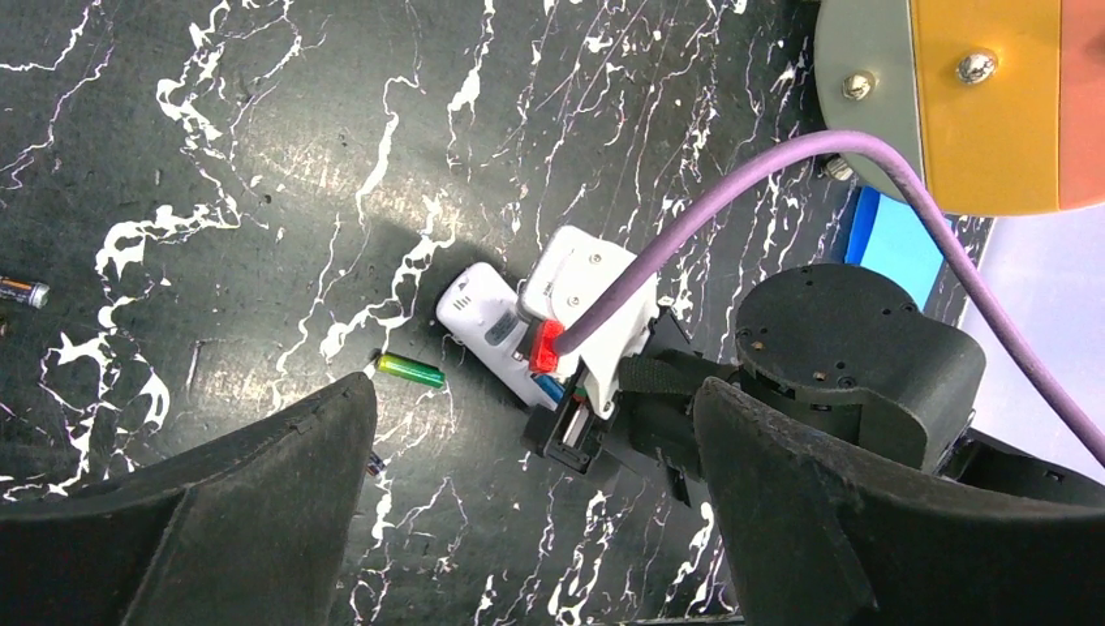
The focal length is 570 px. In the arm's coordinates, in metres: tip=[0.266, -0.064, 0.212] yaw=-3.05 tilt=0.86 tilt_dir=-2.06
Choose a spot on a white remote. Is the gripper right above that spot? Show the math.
White remote: pixel (477, 305)
Going straight down, the gripper lands at: (345, 292)
Gap right in the picture ≈ 0.070 m
Gap up in the picture ≈ -0.010 m
Picture right, in the arm's axes = (cos(yaw), sin(yaw)) = (cos(-3.05), sin(-3.05)) = (-0.996, -0.091)
Picture up, in the arm's axes = (-sin(yaw), cos(yaw)) = (0.091, -0.996)
Move = gap right · picture right + gap up · picture up = 0.070 · (-0.996, -0.091) + (-0.010) · (0.091, -0.996) = (-0.071, 0.004) m
New position = tip + move = (0.266, -0.064) + (-0.071, 0.004) = (0.195, -0.060) m
Distance to move = √((-0.071)² + 0.004²) = 0.071 m
Lined up (within 0.02 m)? 0.071 ≥ 0.02, so no
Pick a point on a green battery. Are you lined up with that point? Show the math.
Green battery: pixel (412, 371)
Going straight down, the gripper lands at: (345, 292)
Gap right in the picture ≈ 0.034 m
Gap up in the picture ≈ -0.048 m
Picture right, in the arm's axes = (cos(yaw), sin(yaw)) = (cos(-3.05), sin(-3.05)) = (-0.996, -0.091)
Picture up, in the arm's axes = (-sin(yaw), cos(yaw)) = (0.091, -0.996)
Move = gap right · picture right + gap up · picture up = 0.034 · (-0.996, -0.091) + (-0.048) · (0.091, -0.996) = (-0.038, 0.045) m
New position = tip + move = (0.266, -0.064) + (-0.038, 0.045) = (0.228, -0.019) m
Distance to move = √((-0.038)² + 0.045²) = 0.059 m
Lined up (within 0.02 m)? 0.059 ≥ 0.02, so no
